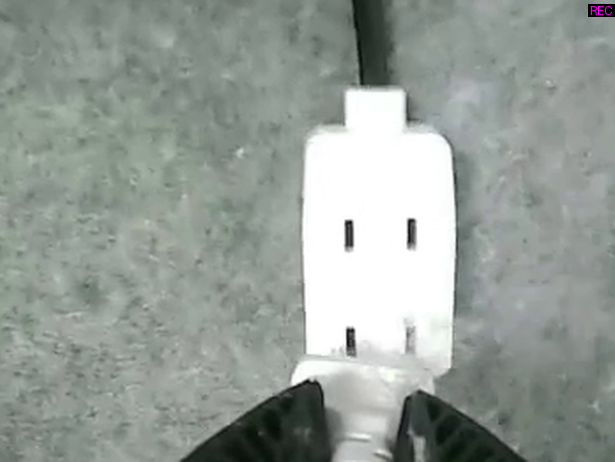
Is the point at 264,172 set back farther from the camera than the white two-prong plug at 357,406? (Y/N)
Y
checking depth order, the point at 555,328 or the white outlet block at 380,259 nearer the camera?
the white outlet block at 380,259
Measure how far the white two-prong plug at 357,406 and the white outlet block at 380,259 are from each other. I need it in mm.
roughly 29 mm
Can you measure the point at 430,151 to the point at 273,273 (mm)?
roughly 46 mm
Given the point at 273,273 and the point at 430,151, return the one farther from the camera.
the point at 273,273
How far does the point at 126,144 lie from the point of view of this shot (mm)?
roughly 168 mm
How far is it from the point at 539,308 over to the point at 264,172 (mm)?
roughly 69 mm
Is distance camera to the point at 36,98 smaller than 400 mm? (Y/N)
Y
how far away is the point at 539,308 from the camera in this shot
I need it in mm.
roughly 178 mm
